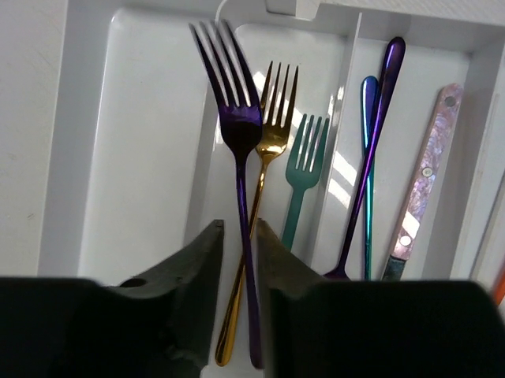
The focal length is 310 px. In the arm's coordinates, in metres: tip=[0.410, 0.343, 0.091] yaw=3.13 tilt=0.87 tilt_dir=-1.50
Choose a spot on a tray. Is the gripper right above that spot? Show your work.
Tray: pixel (143, 172)
Going straight down, the gripper lands at: (253, 215)
Offset right in the image ≈ -0.081 m
Offset up in the image ≈ 0.029 m
Image right, in the arm's axes = (cos(yaw), sin(yaw)) = (cos(3.13), sin(3.13)) = (-1.000, 0.012)
Image up, in the arm's axes = (-sin(yaw), cos(yaw)) = (-0.012, -1.000)
Move = offset right × image right + offset up × image up = -0.081 × (-1.000, 0.012) + 0.029 × (-0.012, -1.000) = (0.081, -0.030) m
Target = tip + move = (0.410, 0.343) + (0.081, -0.030) = (0.491, 0.313) m
Length of the move = √(0.081² + (-0.030)²) = 0.086 m
Lined up (within 0.02 m)? 0.086 ≥ 0.02, so no
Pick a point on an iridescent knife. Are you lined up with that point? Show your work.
Iridescent knife: pixel (443, 122)
Going straight down, the gripper lands at: (253, 215)
Offset right in the image ≈ 0.122 m
Offset up in the image ≈ 0.061 m
Image right, in the arm's axes = (cos(yaw), sin(yaw)) = (cos(3.13), sin(3.13)) = (-1.000, 0.012)
Image up, in the arm's axes = (-sin(yaw), cos(yaw)) = (-0.012, -1.000)
Move = offset right × image right + offset up × image up = 0.122 × (-1.000, 0.012) + 0.061 × (-0.012, -1.000) = (-0.123, -0.060) m
Target = tip + move = (0.410, 0.343) + (-0.123, -0.060) = (0.287, 0.283) m
Length of the move = √((-0.123)² + (-0.060)²) = 0.137 m
Lined up (within 0.02 m)? 0.137 ≥ 0.02, so no
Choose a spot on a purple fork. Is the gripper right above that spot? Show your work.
Purple fork: pixel (241, 120)
Going straight down, the gripper lands at: (253, 215)
Offset right in the image ≈ -0.003 m
Offset up in the image ≈ 0.056 m
Image right, in the arm's axes = (cos(yaw), sin(yaw)) = (cos(3.13), sin(3.13)) = (-1.000, 0.012)
Image up, in the arm's axes = (-sin(yaw), cos(yaw)) = (-0.012, -1.000)
Move = offset right × image right + offset up × image up = -0.003 × (-1.000, 0.012) + 0.056 × (-0.012, -1.000) = (0.002, -0.056) m
Target = tip + move = (0.410, 0.343) + (0.002, -0.056) = (0.412, 0.287) m
Length of the move = √(0.002² + (-0.056)²) = 0.056 m
Lined up (within 0.02 m)? 0.056 ≥ 0.02, so no
